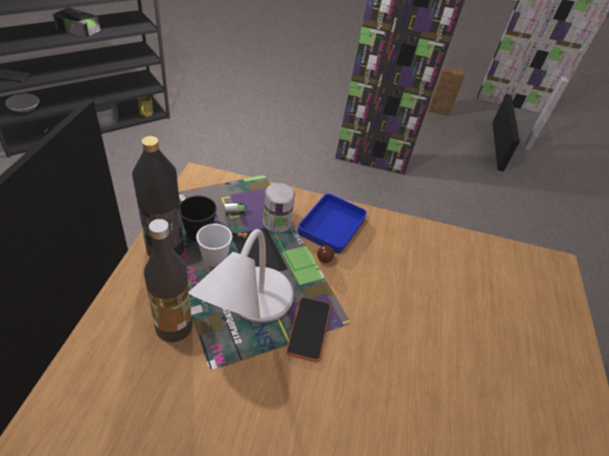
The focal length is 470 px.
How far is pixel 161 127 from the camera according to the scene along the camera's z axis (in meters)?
2.49

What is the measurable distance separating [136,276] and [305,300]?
0.39 meters

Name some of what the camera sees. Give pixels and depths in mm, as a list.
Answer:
- cup [214, 240]: 1110 mm
- battery [234, 208]: 1206 mm
- bottle [167, 286]: 815 mm

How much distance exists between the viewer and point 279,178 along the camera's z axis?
2.30m

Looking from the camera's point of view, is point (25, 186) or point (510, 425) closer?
point (510, 425)

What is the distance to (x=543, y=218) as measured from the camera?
7.619 ft

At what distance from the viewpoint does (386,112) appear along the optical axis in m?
2.22

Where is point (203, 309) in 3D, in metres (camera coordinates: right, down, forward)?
(-0.220, 0.176, 1.008)

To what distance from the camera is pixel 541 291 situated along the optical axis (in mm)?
1160

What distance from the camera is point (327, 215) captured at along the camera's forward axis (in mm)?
1257

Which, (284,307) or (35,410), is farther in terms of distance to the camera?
(284,307)

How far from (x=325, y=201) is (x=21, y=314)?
85.7 centimetres

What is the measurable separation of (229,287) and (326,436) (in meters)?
0.34

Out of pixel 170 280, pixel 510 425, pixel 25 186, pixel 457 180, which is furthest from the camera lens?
pixel 457 180

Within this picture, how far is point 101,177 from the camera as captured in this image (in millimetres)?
1429

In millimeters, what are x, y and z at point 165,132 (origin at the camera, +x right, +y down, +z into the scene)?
(-736, -503, 2456)

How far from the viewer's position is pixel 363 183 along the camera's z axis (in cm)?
234.9

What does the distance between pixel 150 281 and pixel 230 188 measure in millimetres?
522
